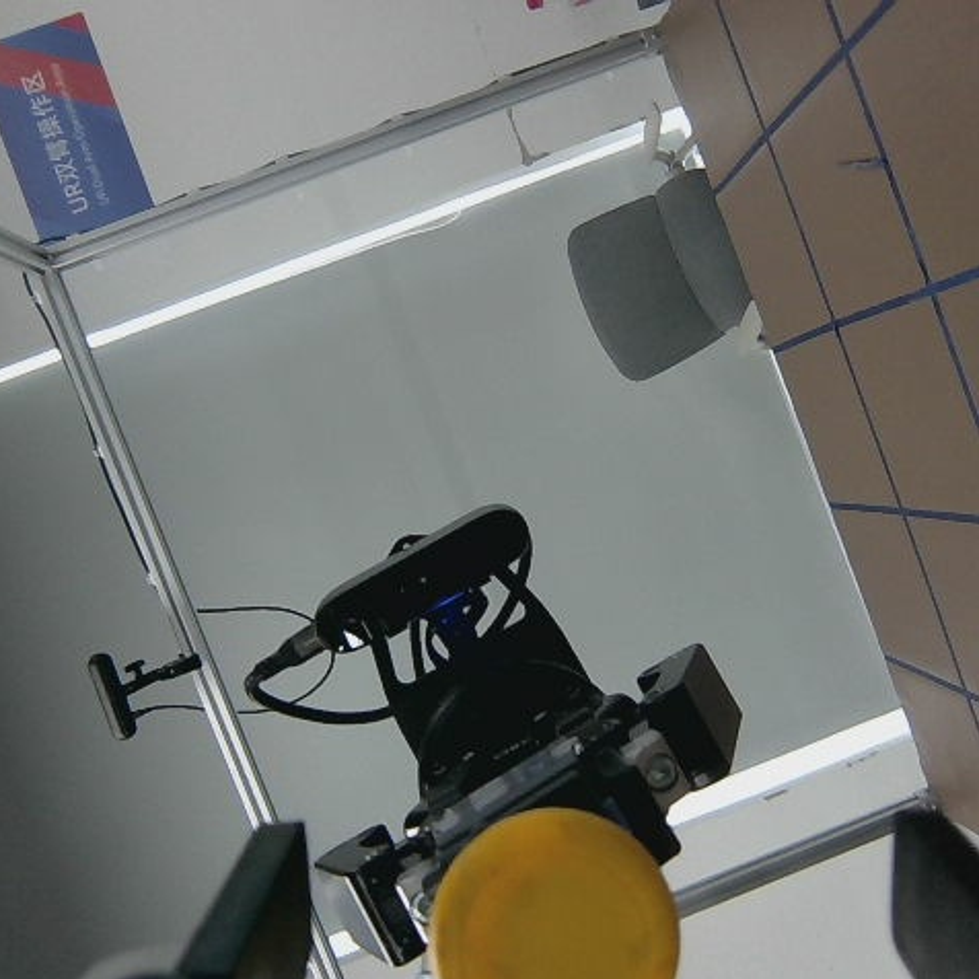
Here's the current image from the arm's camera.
Quick check: fingertips to the yellow cap, along the approach axis, how far?
A) 11.8 centimetres
B) 22.3 centimetres
C) 3.3 centimetres
D) 6.2 centimetres
-> C) 3.3 centimetres
How far left or right of the fingertips is the yellow cap?
-> left 0.6 centimetres
From the gripper's perspective, how far above or below its aim is the yellow cap?
A) up 2.7 centimetres
B) down 2.7 centimetres
-> B) down 2.7 centimetres
